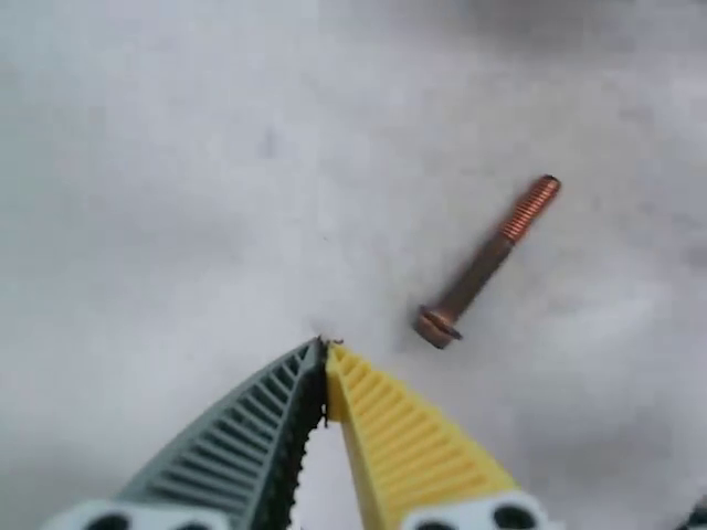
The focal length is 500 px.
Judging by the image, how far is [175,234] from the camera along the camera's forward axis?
0.621 feet

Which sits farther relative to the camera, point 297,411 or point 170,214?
point 170,214

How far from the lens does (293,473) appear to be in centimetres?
9.5

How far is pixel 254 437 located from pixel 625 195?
0.568ft

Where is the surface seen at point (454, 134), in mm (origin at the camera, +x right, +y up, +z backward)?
(38, 50, -190)

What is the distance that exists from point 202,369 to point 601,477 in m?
0.172

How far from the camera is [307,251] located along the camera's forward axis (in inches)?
7.57

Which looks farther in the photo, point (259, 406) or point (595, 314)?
point (595, 314)

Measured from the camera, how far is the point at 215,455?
0.290 feet

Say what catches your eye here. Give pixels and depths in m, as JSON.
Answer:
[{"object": "bolt", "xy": [486, 262], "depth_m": 0.187}]

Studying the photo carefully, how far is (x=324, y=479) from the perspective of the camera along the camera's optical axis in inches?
7.95

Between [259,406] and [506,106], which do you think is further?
[506,106]

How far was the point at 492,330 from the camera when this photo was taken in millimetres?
200

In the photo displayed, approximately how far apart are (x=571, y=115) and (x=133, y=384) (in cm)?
19.9

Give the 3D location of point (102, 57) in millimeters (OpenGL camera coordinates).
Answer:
(-91, 75, -181)

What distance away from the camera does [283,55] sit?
0.604 ft

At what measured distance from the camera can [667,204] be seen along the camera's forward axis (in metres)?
0.198

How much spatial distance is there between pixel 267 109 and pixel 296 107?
0.035ft
